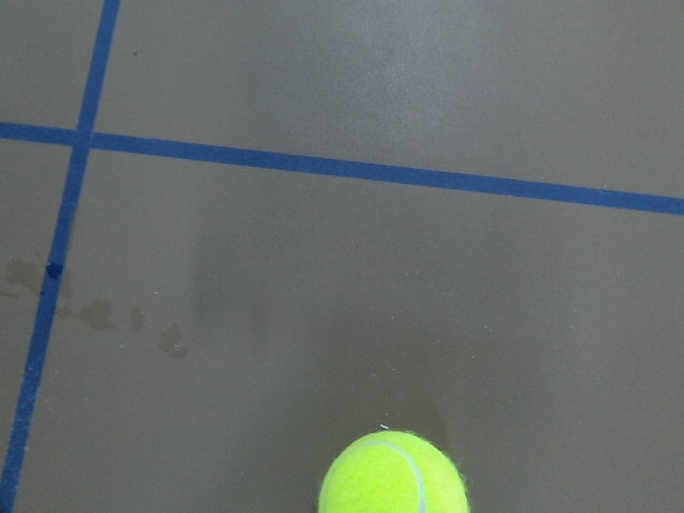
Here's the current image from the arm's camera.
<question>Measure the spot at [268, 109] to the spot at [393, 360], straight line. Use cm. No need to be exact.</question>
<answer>Approximately 14 cm.</answer>
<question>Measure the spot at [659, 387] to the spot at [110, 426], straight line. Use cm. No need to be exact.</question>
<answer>Approximately 26 cm.</answer>
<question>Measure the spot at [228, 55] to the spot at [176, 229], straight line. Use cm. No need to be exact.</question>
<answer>Approximately 9 cm.</answer>
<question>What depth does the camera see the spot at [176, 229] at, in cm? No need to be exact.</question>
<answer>Approximately 24 cm.</answer>
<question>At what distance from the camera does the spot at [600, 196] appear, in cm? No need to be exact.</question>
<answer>Approximately 25 cm.</answer>
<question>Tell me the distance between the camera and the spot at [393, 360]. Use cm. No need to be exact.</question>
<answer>Approximately 23 cm.</answer>
